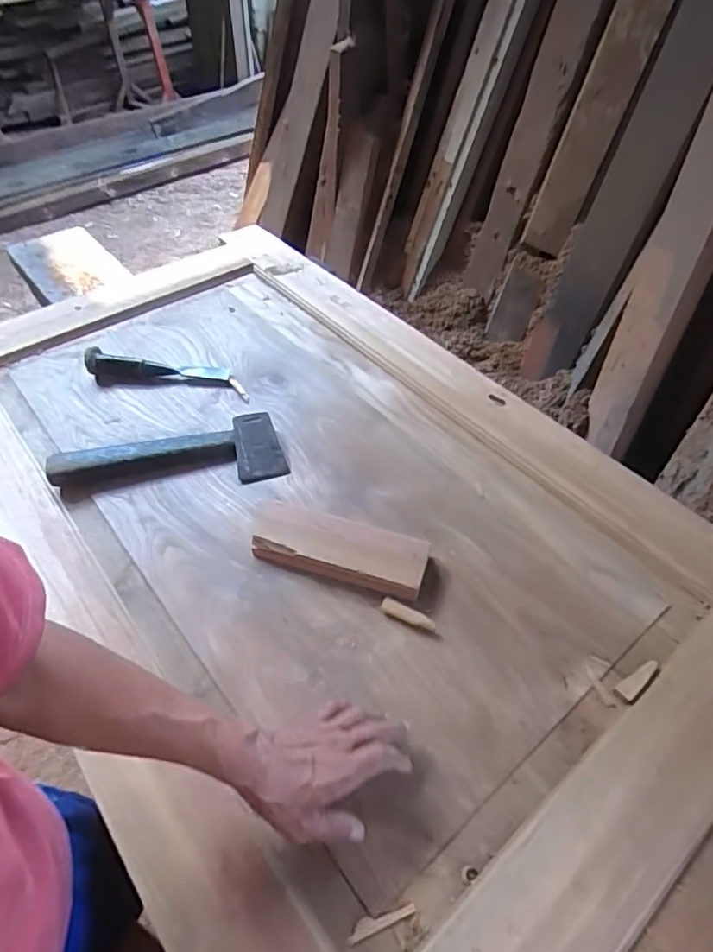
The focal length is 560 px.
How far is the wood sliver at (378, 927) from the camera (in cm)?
51.2
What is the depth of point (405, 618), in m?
0.692
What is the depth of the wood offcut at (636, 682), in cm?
65.7
